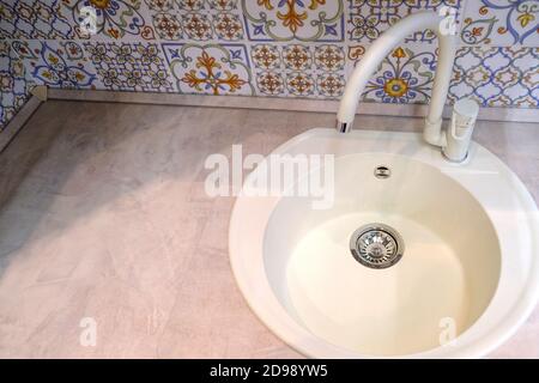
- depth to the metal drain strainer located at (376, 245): 53 inches
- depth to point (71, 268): 49 inches
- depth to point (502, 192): 48 inches
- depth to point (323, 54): 52 inches
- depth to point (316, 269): 52 inches
